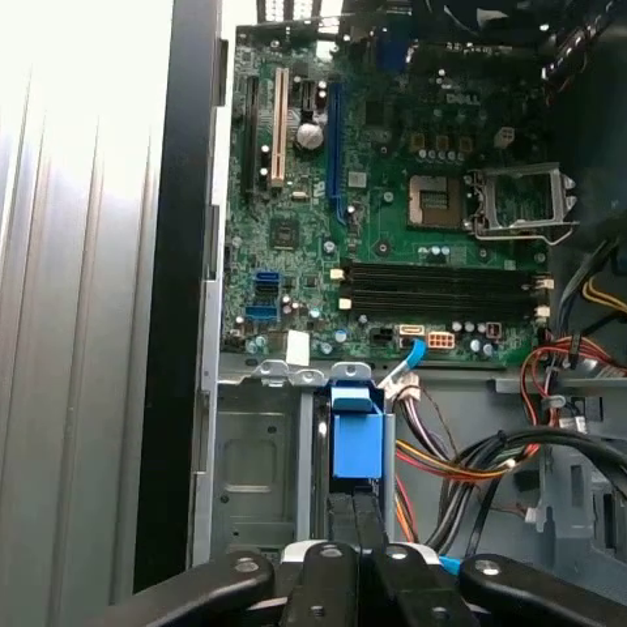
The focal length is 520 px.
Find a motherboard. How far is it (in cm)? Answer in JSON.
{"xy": [372, 143], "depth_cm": 38.5}
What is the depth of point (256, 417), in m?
0.368
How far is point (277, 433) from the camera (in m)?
0.367
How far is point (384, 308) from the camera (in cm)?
36.5
